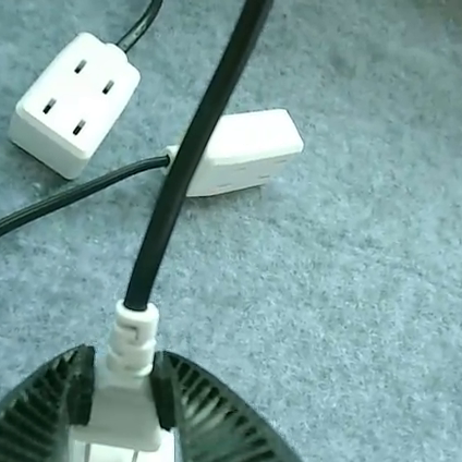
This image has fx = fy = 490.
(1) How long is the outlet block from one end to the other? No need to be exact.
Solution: 5 cm
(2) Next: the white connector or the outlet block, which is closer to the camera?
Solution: The white connector
